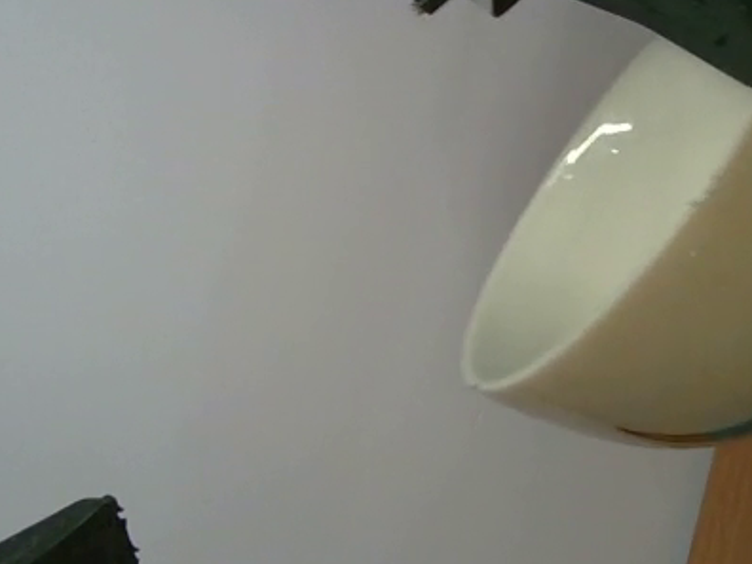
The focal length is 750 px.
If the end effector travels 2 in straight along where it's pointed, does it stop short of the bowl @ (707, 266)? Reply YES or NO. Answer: NO
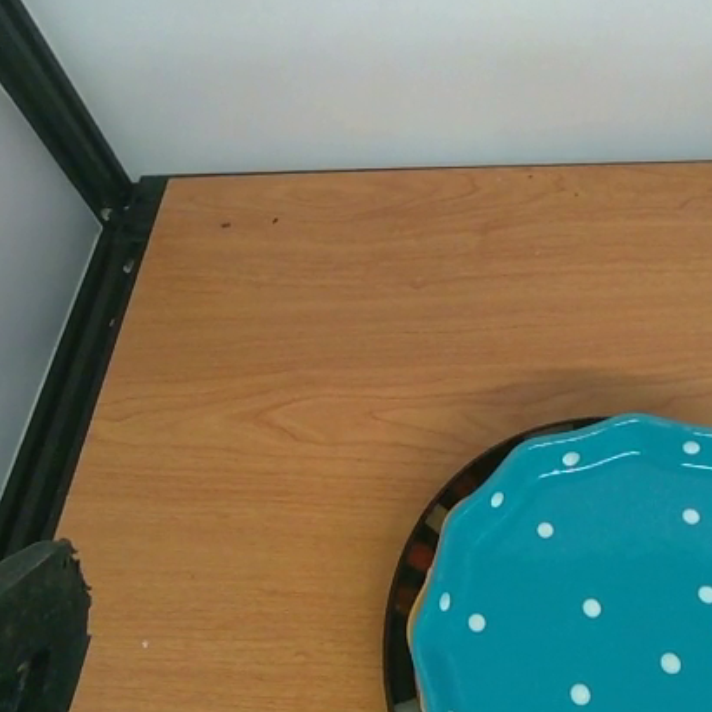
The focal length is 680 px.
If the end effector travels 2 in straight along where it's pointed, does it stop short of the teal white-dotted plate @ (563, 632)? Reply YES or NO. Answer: YES
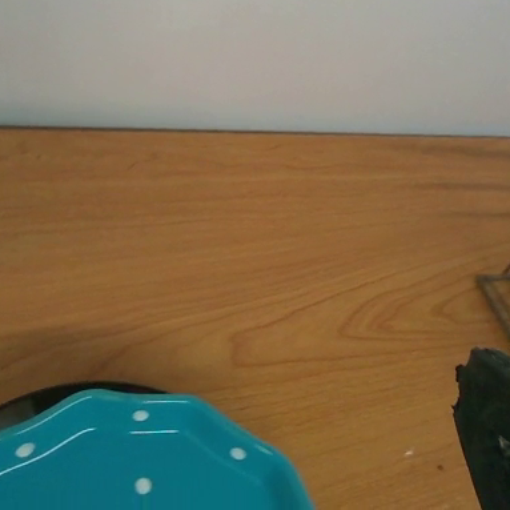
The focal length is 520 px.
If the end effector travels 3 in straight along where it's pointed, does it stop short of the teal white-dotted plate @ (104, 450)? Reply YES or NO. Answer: YES
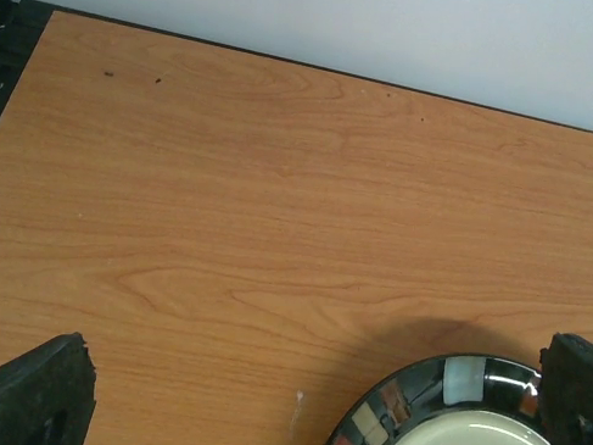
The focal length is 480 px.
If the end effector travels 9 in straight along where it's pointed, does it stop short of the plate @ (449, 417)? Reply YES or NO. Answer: NO
